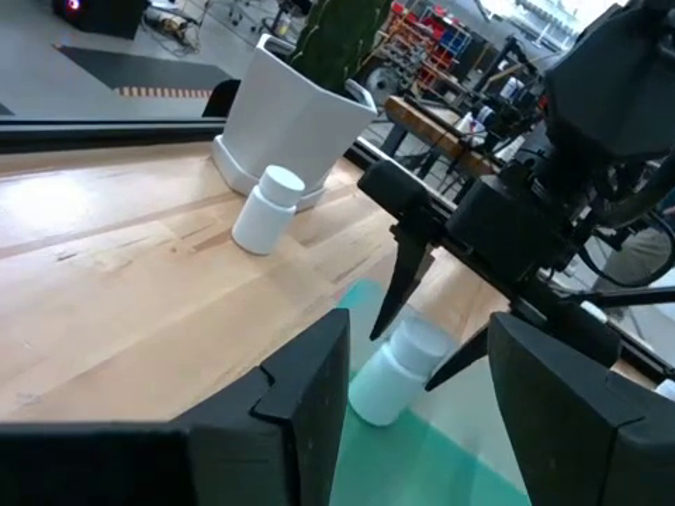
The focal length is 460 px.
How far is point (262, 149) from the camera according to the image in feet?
1.532

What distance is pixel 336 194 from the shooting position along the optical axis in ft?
2.082

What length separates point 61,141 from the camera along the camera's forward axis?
1.332 ft

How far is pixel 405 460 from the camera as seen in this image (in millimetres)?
304

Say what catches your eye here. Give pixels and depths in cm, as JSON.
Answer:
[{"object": "table", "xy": [86, 309], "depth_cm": 28.7}]

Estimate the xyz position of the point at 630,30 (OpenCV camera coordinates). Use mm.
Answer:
(135, -103, 196)

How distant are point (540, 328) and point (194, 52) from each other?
4493 mm

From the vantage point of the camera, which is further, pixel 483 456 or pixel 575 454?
pixel 483 456

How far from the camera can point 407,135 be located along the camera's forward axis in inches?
82.05

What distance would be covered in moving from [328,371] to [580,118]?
0.183 meters

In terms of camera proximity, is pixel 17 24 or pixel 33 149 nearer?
pixel 33 149

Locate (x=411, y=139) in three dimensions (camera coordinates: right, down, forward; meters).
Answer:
(0.368, -0.559, 2.230)

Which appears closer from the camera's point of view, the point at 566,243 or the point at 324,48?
the point at 566,243

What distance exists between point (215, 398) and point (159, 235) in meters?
0.333

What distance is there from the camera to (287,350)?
0.274ft

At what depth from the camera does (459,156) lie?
1783 millimetres

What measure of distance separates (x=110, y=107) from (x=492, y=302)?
265.9 cm

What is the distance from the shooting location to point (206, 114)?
2.137ft
